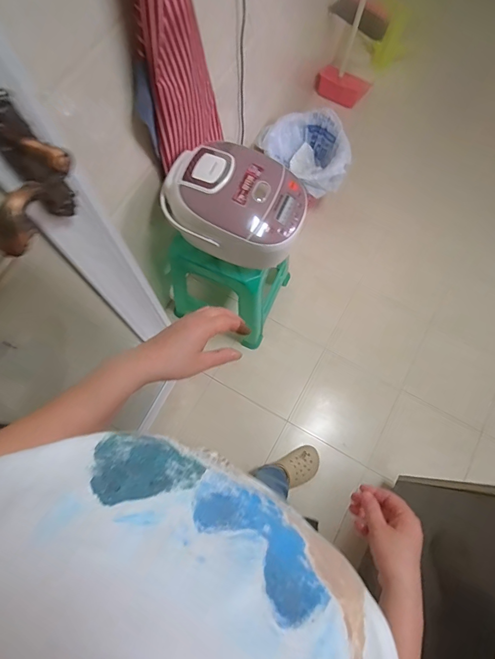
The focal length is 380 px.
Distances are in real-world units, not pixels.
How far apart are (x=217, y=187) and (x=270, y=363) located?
2.524 feet

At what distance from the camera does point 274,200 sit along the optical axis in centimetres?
87.4

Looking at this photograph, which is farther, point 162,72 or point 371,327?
point 371,327

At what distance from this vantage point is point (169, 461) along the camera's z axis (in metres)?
0.275

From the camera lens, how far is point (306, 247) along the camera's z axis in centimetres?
171.6

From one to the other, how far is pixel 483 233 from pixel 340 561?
1.985 meters

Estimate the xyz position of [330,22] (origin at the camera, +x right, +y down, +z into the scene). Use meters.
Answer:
(0.359, -1.334, 1.648)

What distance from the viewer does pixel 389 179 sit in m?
1.935

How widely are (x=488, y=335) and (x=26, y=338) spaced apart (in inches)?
64.01

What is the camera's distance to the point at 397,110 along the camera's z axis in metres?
1.978

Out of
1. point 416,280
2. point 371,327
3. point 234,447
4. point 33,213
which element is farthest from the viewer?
point 416,280

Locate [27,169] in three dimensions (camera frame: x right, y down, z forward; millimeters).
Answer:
(-221, -162, 383)

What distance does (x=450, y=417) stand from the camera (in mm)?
1414

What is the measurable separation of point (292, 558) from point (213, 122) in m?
1.039

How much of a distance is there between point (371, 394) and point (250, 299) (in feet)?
2.071

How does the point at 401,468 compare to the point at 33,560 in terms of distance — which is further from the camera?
the point at 401,468

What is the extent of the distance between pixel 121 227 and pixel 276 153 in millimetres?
810

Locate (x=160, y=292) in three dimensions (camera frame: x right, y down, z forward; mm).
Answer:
(-315, -133, 1373)

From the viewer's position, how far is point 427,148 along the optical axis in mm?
2001

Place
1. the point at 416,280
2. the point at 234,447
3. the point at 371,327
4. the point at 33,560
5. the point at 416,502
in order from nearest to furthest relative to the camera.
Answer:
the point at 33,560 → the point at 416,502 → the point at 234,447 → the point at 371,327 → the point at 416,280

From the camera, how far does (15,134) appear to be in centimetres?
34.7

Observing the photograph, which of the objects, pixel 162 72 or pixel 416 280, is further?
pixel 416 280

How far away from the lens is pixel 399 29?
6.118 feet
